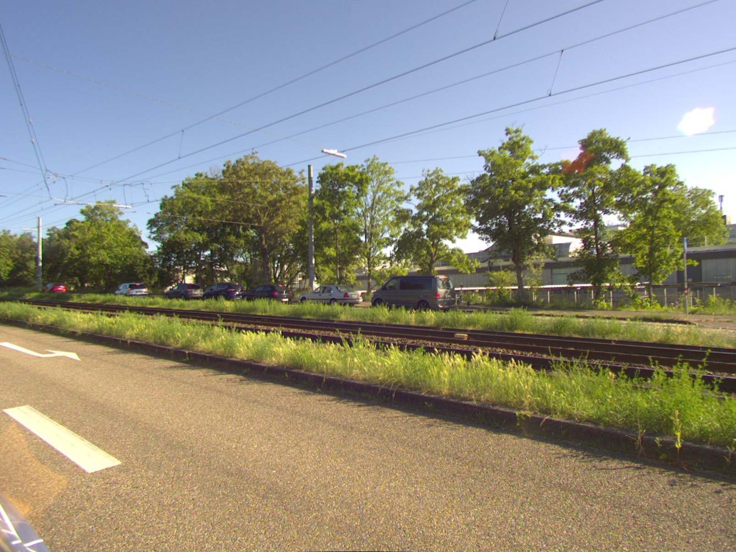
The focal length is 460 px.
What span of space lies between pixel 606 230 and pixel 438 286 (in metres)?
11.9

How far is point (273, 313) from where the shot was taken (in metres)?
20.1

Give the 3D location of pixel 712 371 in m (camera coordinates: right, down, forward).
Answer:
(5.39, 1.46, 7.28)

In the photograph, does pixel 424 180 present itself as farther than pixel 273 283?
No

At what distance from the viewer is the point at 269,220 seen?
144ft

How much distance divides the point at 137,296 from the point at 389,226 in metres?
21.0

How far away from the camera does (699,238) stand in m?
79.7

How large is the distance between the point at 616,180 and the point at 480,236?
8.01 metres

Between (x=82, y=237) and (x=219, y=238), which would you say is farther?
(x=82, y=237)

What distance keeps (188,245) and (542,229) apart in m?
38.3

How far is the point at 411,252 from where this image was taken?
114ft

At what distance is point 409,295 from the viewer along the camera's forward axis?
23.9 m

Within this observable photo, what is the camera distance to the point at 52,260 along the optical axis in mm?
73004

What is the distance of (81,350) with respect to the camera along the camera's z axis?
10178 mm

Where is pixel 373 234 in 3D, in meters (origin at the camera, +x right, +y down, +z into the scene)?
(0.47, -3.68, 42.39)

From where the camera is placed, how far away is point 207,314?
22.3 m

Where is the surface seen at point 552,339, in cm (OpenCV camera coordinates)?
(471, 158, 1179)

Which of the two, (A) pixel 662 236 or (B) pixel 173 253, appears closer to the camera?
(A) pixel 662 236

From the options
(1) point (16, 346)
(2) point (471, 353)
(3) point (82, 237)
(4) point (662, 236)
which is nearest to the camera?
(2) point (471, 353)

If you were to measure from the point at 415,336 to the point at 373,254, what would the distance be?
94.2ft

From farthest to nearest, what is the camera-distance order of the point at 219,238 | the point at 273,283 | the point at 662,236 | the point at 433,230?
the point at 219,238 > the point at 273,283 > the point at 433,230 > the point at 662,236

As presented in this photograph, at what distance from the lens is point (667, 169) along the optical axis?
2479cm

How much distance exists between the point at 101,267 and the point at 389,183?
46.6m
